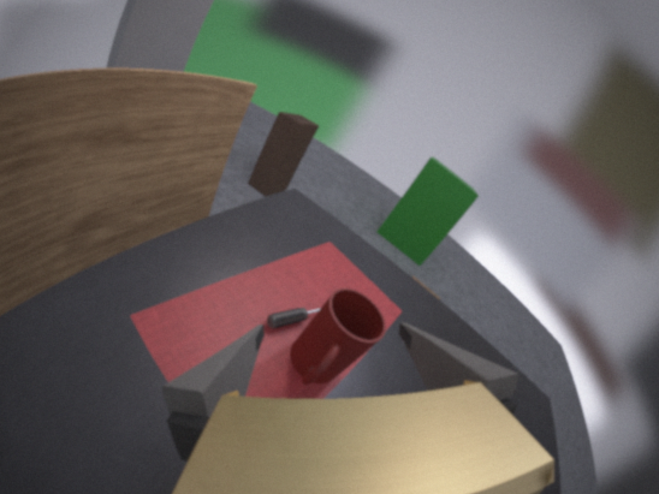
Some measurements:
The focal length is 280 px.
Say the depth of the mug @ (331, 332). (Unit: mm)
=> about 279 millimeters
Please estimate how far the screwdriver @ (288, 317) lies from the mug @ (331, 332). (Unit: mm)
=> about 101 millimeters
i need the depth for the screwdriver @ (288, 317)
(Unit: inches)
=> about 14.2 inches
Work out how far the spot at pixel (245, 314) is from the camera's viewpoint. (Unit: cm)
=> about 35.5 centimeters
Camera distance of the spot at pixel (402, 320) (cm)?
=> about 52.4 centimeters
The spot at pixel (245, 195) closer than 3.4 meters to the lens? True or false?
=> true
